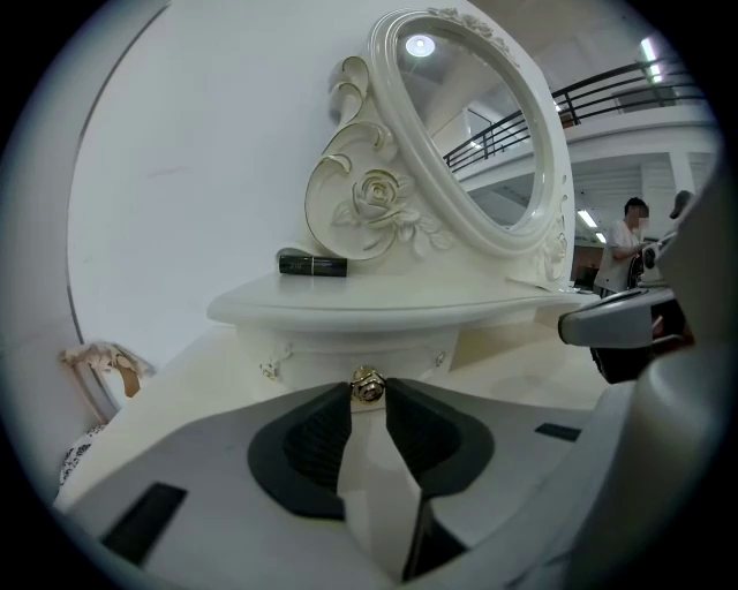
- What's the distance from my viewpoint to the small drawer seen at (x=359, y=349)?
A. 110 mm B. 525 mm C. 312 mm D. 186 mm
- A
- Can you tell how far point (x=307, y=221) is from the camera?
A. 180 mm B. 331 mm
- A
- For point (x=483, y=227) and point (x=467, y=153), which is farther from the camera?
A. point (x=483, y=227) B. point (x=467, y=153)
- B
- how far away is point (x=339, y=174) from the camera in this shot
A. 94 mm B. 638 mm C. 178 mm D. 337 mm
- C
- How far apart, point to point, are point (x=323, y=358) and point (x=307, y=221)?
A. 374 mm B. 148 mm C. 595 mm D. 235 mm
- B
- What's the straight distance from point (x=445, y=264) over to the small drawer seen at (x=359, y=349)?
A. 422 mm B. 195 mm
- B
